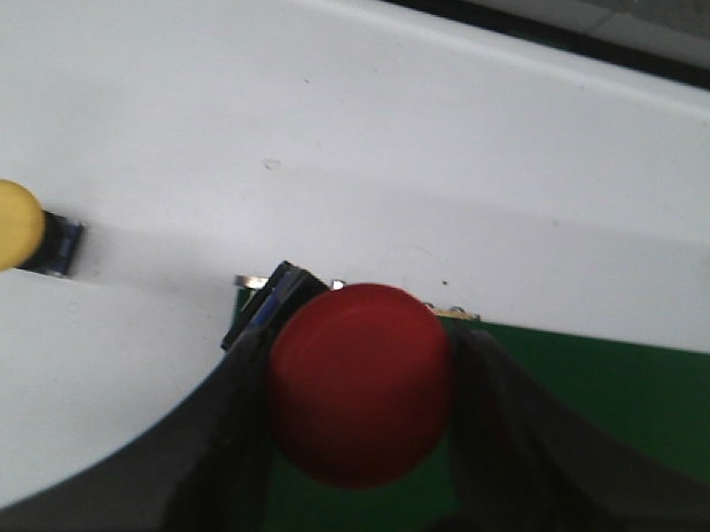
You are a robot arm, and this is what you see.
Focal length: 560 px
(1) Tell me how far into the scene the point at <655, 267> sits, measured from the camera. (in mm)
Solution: 365mm
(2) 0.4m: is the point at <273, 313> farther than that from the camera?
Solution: Nope
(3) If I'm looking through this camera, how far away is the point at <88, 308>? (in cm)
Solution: 29.3cm
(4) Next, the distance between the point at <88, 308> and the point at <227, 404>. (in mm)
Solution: 235mm
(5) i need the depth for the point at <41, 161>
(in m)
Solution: 0.295m
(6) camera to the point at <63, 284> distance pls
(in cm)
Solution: 29.2cm
